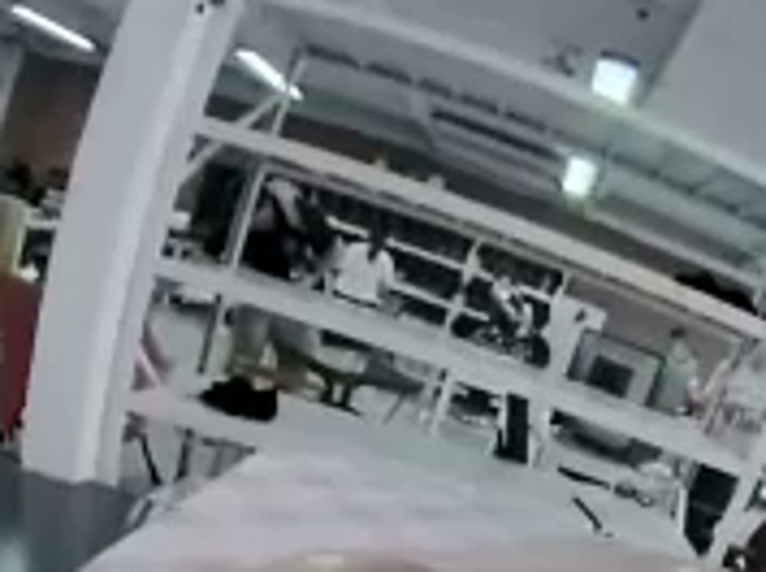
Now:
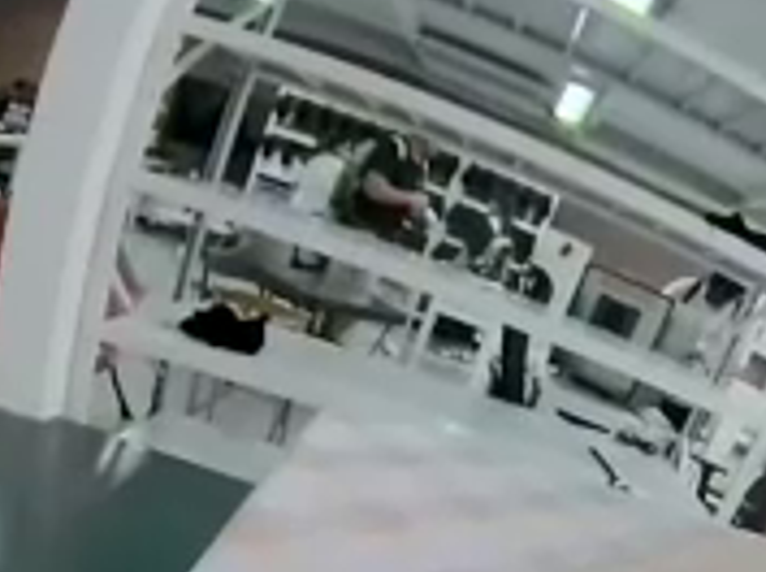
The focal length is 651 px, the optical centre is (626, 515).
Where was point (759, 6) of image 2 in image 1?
[737, 73]
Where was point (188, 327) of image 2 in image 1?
[208, 397]
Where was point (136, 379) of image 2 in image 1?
[163, 446]
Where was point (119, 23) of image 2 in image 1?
[138, 119]
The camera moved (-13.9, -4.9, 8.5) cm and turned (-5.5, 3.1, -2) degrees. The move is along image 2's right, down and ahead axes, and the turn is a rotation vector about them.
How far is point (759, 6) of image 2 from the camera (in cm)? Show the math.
In image 1: (737, 73)
Lens distortion: too large to triangulate
Depth ≈ 272.7 cm
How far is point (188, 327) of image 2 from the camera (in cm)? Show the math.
In image 1: (208, 397)
Lens distortion: too large to triangulate
Depth ≈ 164.8 cm
